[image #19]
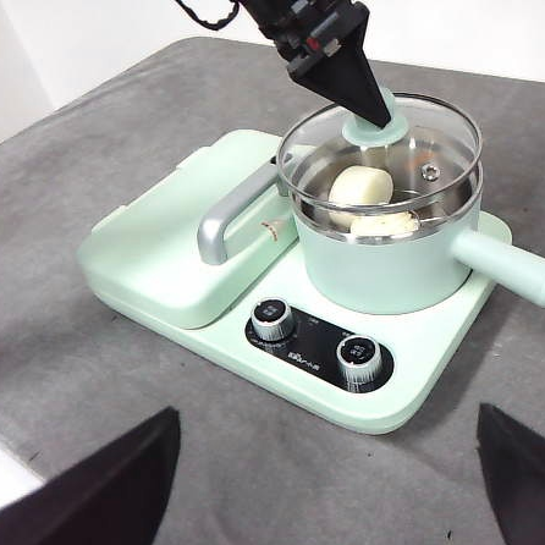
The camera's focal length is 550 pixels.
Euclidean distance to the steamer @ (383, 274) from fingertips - 30.6 cm.
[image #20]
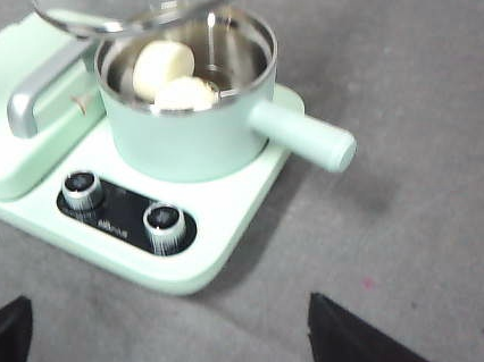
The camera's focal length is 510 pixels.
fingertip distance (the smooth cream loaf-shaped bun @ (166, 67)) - 35.8 cm.
